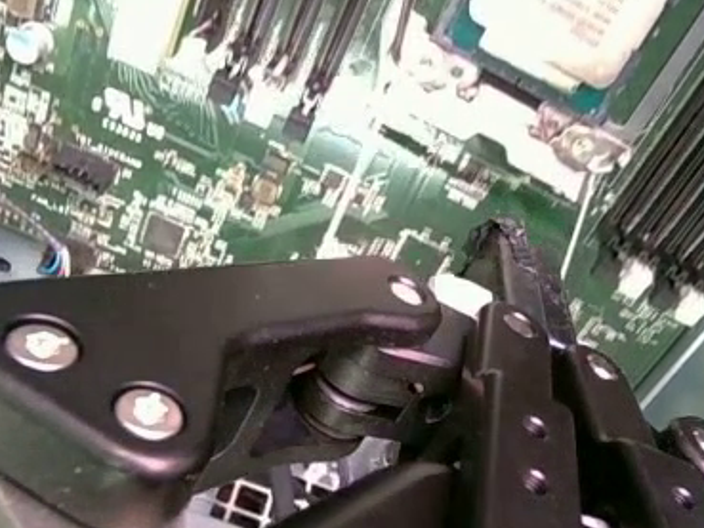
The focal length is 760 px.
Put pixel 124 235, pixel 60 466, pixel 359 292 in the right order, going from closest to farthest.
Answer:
pixel 60 466 < pixel 359 292 < pixel 124 235

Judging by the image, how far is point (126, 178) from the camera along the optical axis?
9.45 inches

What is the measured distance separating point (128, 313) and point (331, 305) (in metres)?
0.03

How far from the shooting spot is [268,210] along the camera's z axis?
0.24 meters

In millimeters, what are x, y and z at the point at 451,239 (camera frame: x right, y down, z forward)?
(31, -8, 235)

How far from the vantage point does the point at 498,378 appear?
10.2cm

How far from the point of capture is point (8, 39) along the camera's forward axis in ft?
0.70

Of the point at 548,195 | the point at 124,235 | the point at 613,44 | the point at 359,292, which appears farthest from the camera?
the point at 124,235

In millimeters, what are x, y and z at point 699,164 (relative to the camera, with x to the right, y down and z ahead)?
(99, -29, 209)

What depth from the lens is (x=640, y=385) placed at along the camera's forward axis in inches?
9.97

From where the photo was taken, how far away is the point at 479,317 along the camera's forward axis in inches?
4.91

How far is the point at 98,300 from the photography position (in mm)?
87

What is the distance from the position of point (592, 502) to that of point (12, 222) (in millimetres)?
212

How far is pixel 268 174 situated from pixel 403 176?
0.04 m

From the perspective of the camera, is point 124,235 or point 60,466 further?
point 124,235

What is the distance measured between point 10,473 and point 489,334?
69mm

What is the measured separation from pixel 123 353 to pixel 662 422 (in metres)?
0.20

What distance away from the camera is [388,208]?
0.23 m

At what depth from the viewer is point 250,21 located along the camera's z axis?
0.675 ft

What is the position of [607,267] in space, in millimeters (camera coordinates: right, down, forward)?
(74, 1, 212)

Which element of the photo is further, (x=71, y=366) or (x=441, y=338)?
(x=441, y=338)

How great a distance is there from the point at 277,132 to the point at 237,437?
0.452 feet
